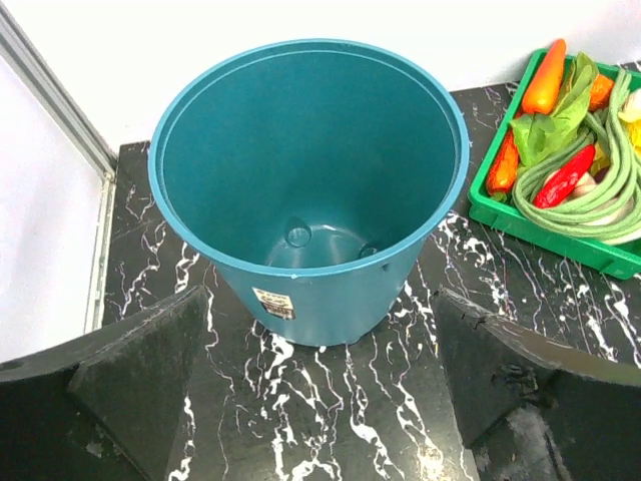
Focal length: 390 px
Prompt: Check: the spot at pixel [66, 20] nearer than 760 mm to camera?
Response: Yes.

Prompt: Check: the spot at pixel [605, 202] nearer than 240 mm to camera?
Response: No.

Prompt: Check: the spot at pixel [455, 380] nearer than 220 mm to camera?
Response: Yes.

Prompt: Check: the spot at pixel [322, 28] nearer than 300 mm to camera?
Response: No.

Prompt: Check: the spot at pixel [471, 43] nearer than 300 mm to camera?
Response: No.

Prompt: Check: the spot at pixel [344, 27] nearer than 1000 mm to camera?
Response: Yes.

Prompt: Would you say the spot at pixel [1, 346] sits under 680 mm away from the camera?
Response: Yes.

Prompt: I'm wondering how far the spot at pixel [455, 380] is from the spot at pixel [605, 202]. Measure in mm. A rough figure will do.
Response: 487

